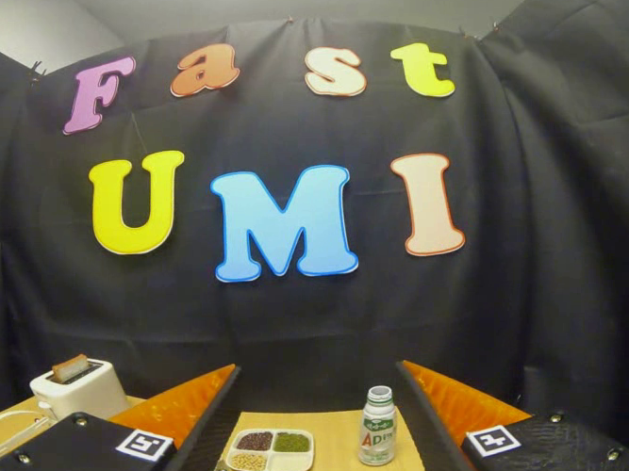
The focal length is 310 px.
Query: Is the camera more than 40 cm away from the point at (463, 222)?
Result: Yes.
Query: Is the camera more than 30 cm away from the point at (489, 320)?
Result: Yes.
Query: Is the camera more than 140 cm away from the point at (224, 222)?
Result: No.
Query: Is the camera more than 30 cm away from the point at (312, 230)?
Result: Yes.
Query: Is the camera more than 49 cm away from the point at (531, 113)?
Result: Yes.
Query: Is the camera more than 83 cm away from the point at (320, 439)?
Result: No.
